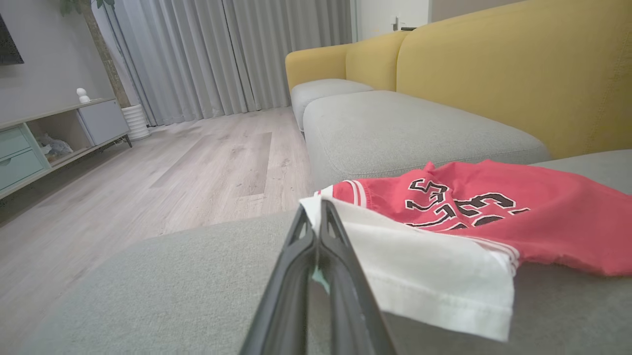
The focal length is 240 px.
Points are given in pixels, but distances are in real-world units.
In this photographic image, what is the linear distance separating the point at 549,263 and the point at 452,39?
1054 mm

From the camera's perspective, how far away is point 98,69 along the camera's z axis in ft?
7.97

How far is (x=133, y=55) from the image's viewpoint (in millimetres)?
2842

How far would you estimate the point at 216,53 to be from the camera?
2.98 meters

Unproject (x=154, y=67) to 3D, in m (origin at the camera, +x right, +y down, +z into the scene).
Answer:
(-2.022, -1.524, 2.933)

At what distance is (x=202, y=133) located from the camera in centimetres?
250.1

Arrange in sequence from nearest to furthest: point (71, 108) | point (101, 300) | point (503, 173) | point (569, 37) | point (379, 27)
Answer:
point (101, 300) → point (503, 173) → point (569, 37) → point (71, 108) → point (379, 27)

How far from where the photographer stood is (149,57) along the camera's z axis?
9.464 feet

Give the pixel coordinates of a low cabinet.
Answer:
(45, 143)

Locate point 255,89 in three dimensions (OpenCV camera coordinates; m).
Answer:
(-0.814, -1.337, 3.220)

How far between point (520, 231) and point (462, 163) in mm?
190

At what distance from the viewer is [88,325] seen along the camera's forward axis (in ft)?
0.75

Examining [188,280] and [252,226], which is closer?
[188,280]

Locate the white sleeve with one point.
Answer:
[434,276]

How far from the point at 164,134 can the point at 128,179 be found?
1.34 meters

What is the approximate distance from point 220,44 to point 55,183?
228.0 centimetres

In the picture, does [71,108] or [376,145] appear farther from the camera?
[71,108]

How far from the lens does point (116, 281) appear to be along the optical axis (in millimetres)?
281

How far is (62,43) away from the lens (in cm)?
203.2
